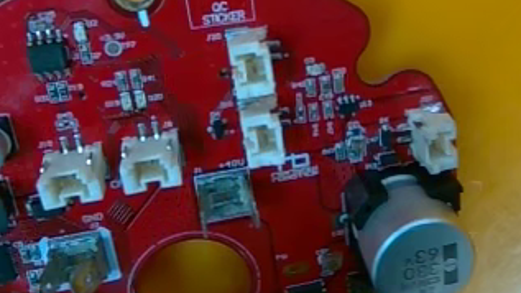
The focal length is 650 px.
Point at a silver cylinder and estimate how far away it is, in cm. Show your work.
Location: (411, 251)
Opposite edges: (371, 214), (459, 289)
Apparent span = sqrt((459 - 371)^2 + (289 - 214)^2) = 116 px
Actual span: about 1.7 cm
Depth = focal length * actual span / apparent span = 650 * 1.7 / 116 = 9.5 cm
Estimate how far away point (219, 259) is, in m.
0.105
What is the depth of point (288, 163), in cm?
9.9
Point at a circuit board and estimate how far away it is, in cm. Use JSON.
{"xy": [112, 116], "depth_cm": 9.2}
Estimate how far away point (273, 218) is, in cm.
10.1
